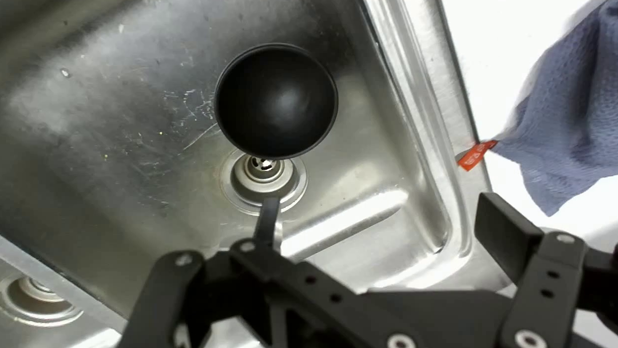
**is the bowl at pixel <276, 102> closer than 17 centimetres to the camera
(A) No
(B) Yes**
(A) No

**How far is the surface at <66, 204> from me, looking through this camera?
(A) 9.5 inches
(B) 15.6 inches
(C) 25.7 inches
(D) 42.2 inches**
(B) 15.6 inches

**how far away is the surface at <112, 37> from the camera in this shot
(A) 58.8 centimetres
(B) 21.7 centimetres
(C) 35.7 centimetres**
(C) 35.7 centimetres

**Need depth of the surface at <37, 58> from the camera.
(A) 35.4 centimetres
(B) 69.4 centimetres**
(A) 35.4 centimetres

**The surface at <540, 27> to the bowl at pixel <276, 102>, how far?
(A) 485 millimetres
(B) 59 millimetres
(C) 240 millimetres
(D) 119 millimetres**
(C) 240 millimetres

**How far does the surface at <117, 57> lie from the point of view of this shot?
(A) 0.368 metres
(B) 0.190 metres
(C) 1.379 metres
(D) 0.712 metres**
(A) 0.368 metres

